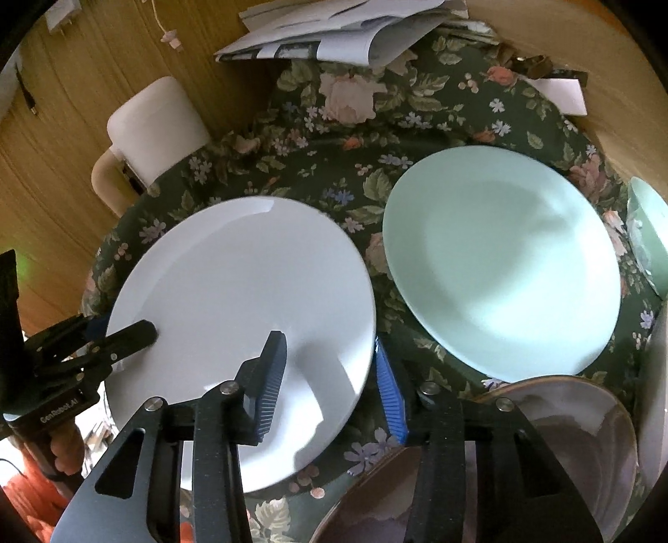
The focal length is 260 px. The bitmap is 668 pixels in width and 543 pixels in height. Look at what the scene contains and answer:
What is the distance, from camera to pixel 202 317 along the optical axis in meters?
0.159

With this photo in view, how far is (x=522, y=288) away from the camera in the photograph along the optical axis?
4.92 inches

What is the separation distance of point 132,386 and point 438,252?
0.227m

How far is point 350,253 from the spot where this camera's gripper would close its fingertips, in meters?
0.051

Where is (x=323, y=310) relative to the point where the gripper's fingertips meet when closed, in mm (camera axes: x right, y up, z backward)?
(-3, 19, -4)

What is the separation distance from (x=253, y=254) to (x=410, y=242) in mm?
102

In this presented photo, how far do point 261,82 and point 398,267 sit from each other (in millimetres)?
281

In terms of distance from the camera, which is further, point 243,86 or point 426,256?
point 243,86

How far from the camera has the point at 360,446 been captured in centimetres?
10.3

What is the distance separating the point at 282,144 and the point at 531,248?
9.89 inches

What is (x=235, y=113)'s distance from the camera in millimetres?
245

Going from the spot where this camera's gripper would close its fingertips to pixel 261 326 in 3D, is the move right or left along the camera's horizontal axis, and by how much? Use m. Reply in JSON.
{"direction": "left", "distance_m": 0.040}

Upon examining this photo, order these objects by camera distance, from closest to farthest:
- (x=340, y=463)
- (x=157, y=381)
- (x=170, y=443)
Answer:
(x=170, y=443) < (x=340, y=463) < (x=157, y=381)

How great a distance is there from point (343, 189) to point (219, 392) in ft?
0.560

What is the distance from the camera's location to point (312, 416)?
10.2cm

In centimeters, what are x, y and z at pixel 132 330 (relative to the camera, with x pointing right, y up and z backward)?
(-13.2, -3.6, -13.5)

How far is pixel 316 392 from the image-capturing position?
0.110 metres

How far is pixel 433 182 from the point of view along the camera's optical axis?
17.1 centimetres

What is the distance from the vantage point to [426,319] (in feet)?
0.397

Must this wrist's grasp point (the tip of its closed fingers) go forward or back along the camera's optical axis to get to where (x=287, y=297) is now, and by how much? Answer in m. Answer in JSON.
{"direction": "forward", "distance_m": 0.019}

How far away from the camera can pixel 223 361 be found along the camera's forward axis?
14.0cm

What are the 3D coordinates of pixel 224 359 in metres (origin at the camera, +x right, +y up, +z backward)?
(-0.061, -0.049, -0.140)

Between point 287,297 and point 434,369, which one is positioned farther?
point 287,297

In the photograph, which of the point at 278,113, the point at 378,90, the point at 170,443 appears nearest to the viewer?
the point at 170,443

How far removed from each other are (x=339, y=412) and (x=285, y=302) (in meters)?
0.071

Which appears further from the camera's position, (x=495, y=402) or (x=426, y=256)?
(x=426, y=256)

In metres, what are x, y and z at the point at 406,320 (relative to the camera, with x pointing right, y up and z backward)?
(0.042, -0.023, -0.133)
